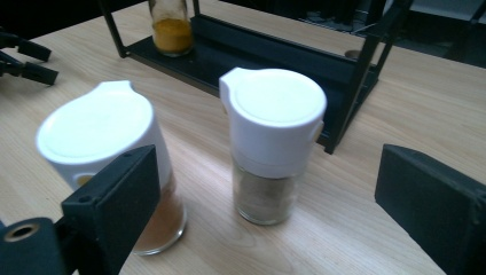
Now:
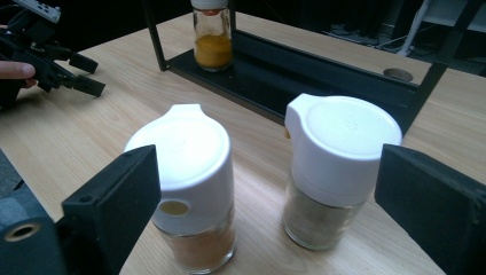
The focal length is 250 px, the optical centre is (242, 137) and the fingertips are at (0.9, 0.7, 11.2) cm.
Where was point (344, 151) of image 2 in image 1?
[269, 120]
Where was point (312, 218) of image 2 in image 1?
[256, 193]
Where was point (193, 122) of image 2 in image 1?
[119, 97]
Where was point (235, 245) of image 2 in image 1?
[185, 225]
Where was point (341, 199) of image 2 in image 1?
[275, 170]
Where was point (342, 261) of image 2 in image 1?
[291, 234]
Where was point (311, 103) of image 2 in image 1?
[243, 76]
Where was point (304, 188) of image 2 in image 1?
[242, 163]
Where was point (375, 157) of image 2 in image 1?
[299, 123]
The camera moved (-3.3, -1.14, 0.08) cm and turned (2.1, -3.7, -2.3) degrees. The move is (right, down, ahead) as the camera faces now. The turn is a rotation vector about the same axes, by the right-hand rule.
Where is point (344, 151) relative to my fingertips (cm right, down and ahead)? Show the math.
Same point in image 1: (269, 120)
Lens distortion: small
Without the rotation = (269, 120) rotated by (-2.1, 3.7, 2.3) degrees = (286, 131)
Shift in x = 286 - 344 = -58 px
Pixels from centre = 286 - 242 = 44 px
Depth = (focal length * move right - pixels from centre * move ahead) / shift = (250 * (-3.3) - 44 * 0.08) / (-58) = (-825 - 3.52) / (-58) = -828.52 / (-58) = 14.3 cm
Right of the camera = (x - centre x) * depth / focal length = (344 - 242) * 14.3 / 250 = 5.8 cm
Down from the camera = (y - centre y) * depth / focal length = (151 - 137) * 14.3 / 250 = 0.8 cm
Offset = (right, down, depth) - fingertips = (5.8, 0.8, 14.3) - (0.9, 0.7, 11.2) = (4.9, 0.1, 3.1) cm
Between the fingers? no
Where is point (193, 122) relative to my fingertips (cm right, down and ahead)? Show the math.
Same point in image 1: (119, 97)
Lens distortion: small
Without the rotation = (119, 97) rotated by (-2.1, 3.7, 2.3) degrees = (140, 103)
Shift in x = 140 - 193 = -53 px
Pixels from centre = 140 - 242 = -102 px
Depth = (focal length * move right - pixels from centre * move ahead) / shift = (250 * (-3.3) - (-102) * 0.08) / (-53) = (-825 - (-8.16)) / (-53) = -816.84 / (-53) = 15.4 cm
Right of the camera = (x - centre x) * depth / focal length = (193 - 242) * 15.4 / 250 = -3.0 cm
Down from the camera = (y - centre y) * depth / focal length = (122 - 137) * 15.4 / 250 = -0.9 cm
Offset = (right, down, depth) - fingertips = (-3.0, -0.9, 15.4) - (0.9, 0.7, 11.2) = (-3.9, -1.6, 4.2) cm
Between the fingers? no
